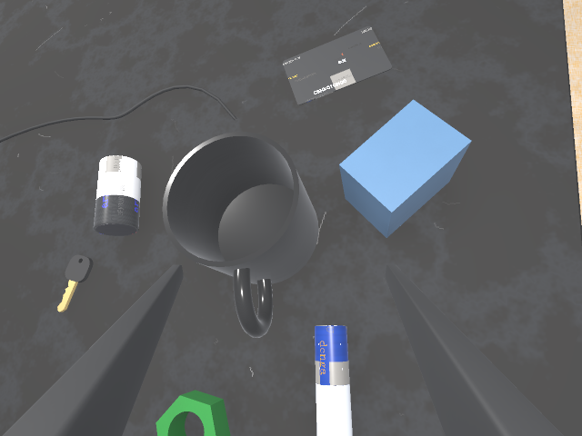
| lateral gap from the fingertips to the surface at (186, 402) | left 64 millimetres |
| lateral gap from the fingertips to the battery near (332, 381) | right 28 millimetres |
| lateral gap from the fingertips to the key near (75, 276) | left 179 millimetres |
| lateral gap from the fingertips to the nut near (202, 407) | left 53 millimetres |
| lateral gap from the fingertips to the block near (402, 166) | right 68 millimetres |
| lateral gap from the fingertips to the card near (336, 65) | right 46 millimetres |
